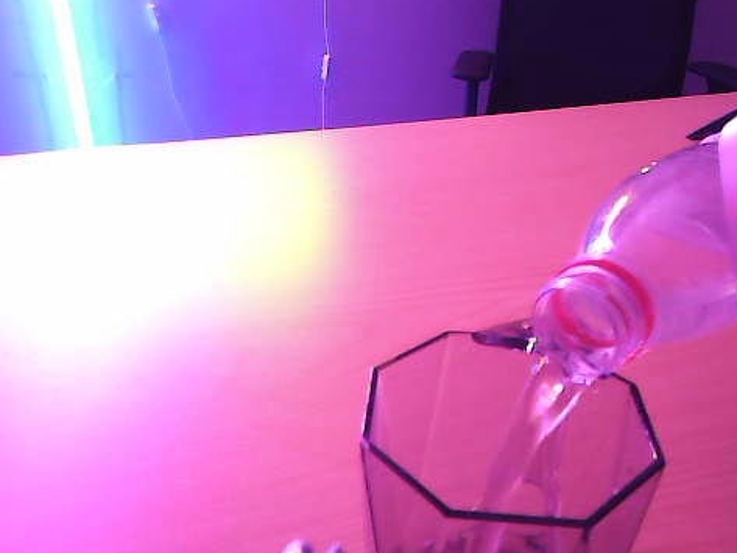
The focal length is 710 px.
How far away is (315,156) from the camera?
0.69 meters

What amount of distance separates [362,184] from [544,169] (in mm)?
175

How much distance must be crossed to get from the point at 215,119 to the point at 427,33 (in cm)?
64.4

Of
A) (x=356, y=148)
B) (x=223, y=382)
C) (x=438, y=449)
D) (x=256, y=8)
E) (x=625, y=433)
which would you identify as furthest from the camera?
(x=256, y=8)

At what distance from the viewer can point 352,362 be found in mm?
389

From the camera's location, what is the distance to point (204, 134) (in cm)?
200.1

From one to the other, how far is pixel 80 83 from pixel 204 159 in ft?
4.43

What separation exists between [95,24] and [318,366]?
1.70m

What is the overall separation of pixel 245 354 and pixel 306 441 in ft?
0.27

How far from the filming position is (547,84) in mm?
1893

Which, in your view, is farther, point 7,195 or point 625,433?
point 7,195

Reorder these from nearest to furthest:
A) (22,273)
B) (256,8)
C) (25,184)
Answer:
1. (22,273)
2. (25,184)
3. (256,8)

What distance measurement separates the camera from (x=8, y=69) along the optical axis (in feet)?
5.70

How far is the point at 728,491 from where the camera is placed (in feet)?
0.99

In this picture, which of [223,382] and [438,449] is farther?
[223,382]

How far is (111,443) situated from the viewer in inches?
13.06

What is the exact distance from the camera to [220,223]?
54.9cm

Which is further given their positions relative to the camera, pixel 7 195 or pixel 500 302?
pixel 7 195

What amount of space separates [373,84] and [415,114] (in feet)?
0.52

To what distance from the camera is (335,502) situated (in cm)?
29.9

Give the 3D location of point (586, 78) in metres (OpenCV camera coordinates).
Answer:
(0.578, -0.524, 1.878)

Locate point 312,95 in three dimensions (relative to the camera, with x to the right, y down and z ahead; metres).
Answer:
(-0.159, -0.513, 2.027)

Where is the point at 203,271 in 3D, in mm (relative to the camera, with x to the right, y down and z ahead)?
(-111, -3, 479)
